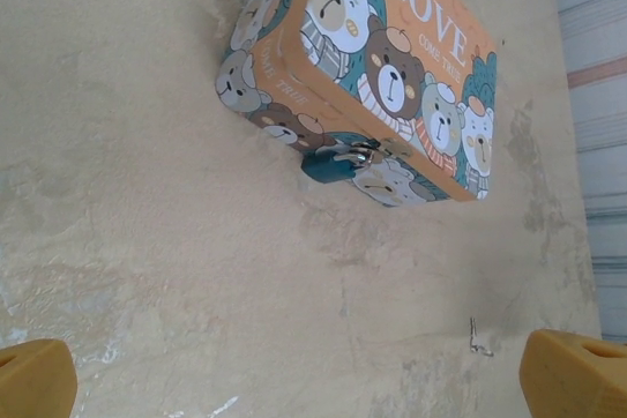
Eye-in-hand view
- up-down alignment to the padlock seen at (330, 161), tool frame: down: 31 millimeters
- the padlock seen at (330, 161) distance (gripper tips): 186 millimeters
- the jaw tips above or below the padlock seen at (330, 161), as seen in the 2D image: below
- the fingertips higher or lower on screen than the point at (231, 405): higher
